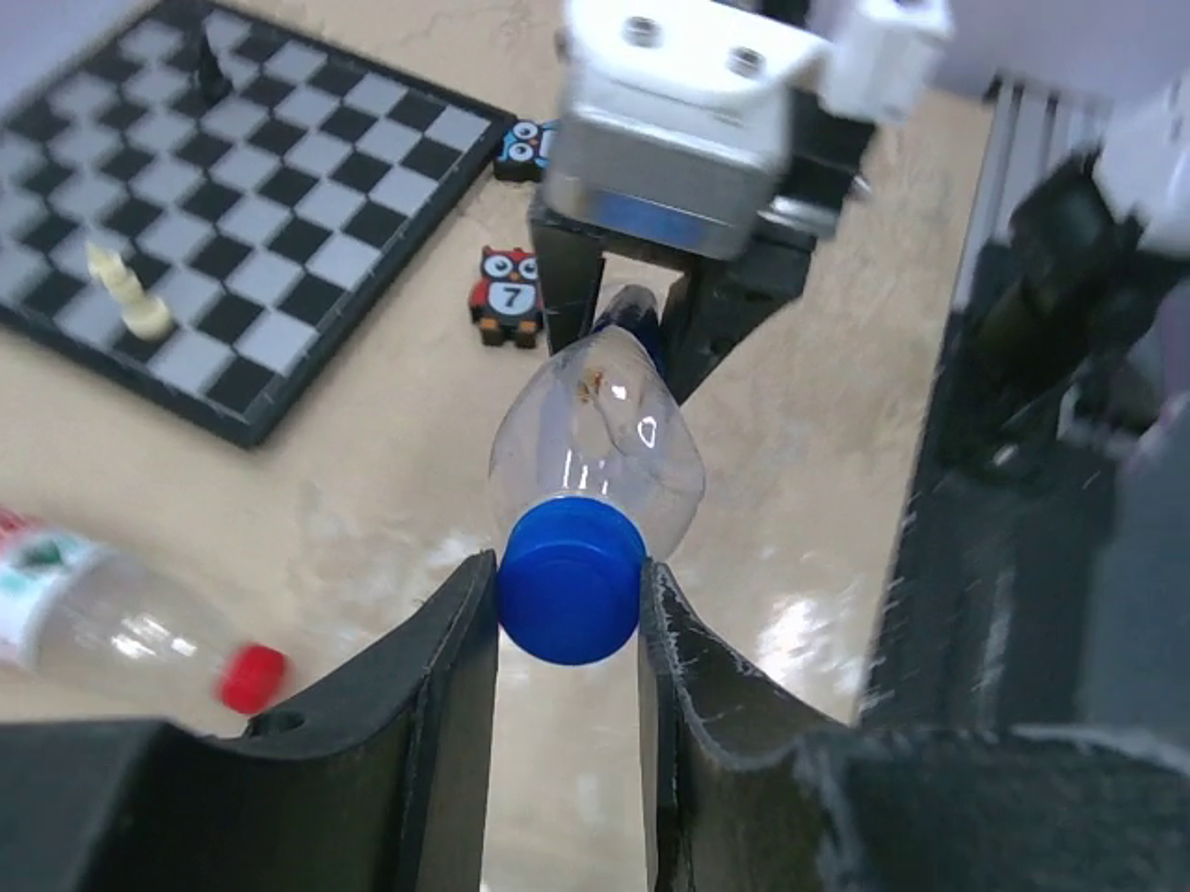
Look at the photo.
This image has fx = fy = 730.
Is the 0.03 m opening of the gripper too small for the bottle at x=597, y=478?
Yes

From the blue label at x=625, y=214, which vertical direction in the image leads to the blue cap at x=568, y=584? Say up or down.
Down

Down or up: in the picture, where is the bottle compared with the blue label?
Down

